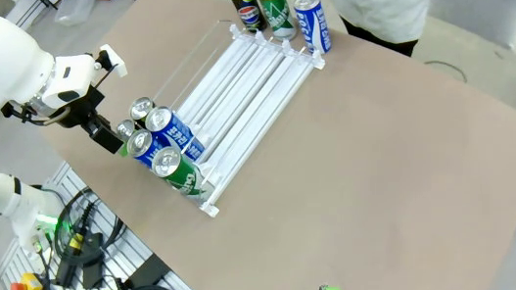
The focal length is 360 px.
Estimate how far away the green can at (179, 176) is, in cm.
58.8
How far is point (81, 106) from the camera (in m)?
0.517
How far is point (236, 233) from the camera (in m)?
0.620
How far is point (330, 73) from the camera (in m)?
0.663
